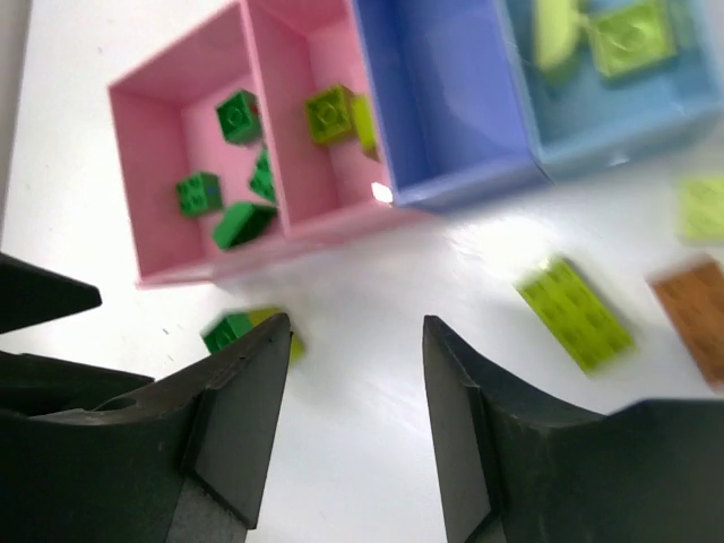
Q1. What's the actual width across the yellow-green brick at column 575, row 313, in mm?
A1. approximately 32 mm

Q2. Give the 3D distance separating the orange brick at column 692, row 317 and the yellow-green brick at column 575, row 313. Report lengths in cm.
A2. approximately 5.7 cm

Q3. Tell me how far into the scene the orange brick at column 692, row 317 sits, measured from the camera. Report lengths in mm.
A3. approximately 228 mm

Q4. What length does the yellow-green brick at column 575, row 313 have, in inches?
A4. approximately 2.4 in

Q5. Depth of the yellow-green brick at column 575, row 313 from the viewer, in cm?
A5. approximately 24.7 cm

